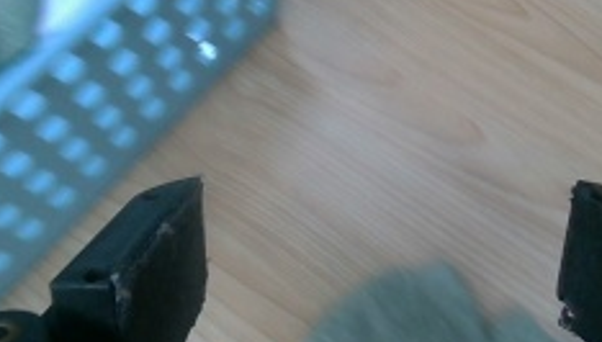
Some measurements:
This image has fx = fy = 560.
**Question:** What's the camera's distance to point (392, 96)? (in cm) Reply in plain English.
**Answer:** The range from the camera to point (392, 96) is 23.2 cm.

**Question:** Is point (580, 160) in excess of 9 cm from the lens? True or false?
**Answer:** true

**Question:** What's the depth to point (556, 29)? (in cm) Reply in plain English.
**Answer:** Measured from the camera, point (556, 29) is 24.0 cm away.

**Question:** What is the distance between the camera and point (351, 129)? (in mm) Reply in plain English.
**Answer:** Along the camera's viewing axis, point (351, 129) is 227 mm out.

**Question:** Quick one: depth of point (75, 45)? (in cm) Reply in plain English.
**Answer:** Point (75, 45) appears at a camera distance of 15.7 cm.

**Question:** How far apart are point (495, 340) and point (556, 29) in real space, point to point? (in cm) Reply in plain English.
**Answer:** From point (495, 340) to point (556, 29) it is 14.0 cm.

